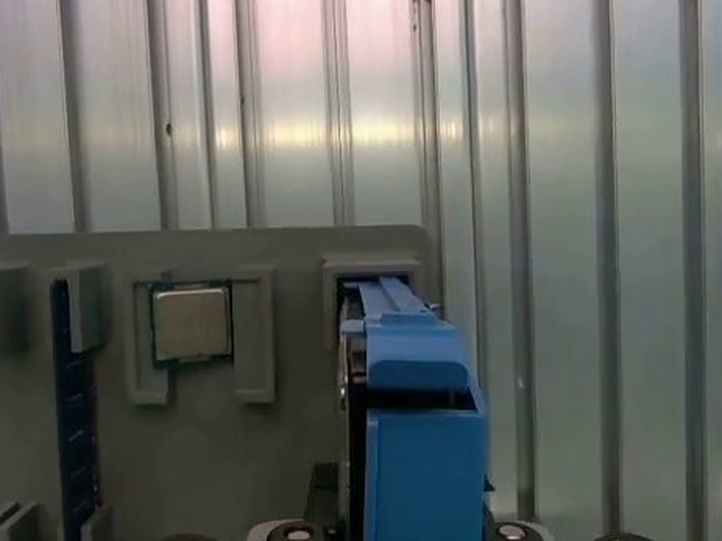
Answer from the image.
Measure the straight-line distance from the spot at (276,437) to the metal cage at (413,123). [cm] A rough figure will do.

No metal cage in view, so I can't say.

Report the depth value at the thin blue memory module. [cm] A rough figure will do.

27 cm

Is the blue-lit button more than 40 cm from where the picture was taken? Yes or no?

I can't tell, because I don't see any blue-lit button.

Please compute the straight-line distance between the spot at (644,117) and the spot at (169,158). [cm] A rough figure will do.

22 cm

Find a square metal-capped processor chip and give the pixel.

(191,325)

